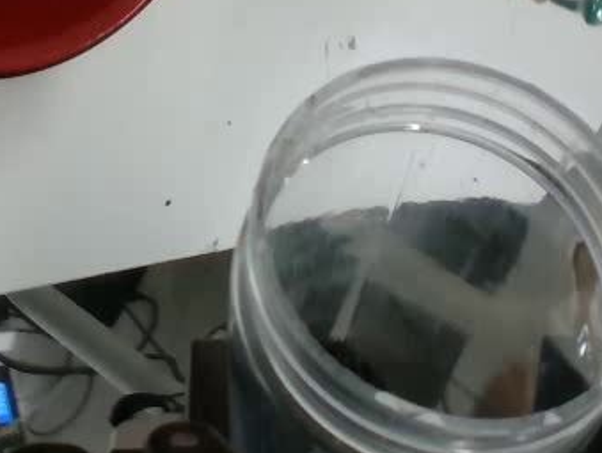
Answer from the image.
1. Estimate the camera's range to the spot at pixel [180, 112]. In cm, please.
It's roughly 44.4 cm from the lens.
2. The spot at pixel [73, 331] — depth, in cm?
100.7 cm.
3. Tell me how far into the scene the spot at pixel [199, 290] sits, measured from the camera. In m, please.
It's about 1.518 m away.
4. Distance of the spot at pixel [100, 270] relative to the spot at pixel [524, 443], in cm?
Somewhere around 31.6 cm.
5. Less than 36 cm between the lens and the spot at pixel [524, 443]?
Yes
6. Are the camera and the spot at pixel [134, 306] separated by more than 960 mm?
Yes
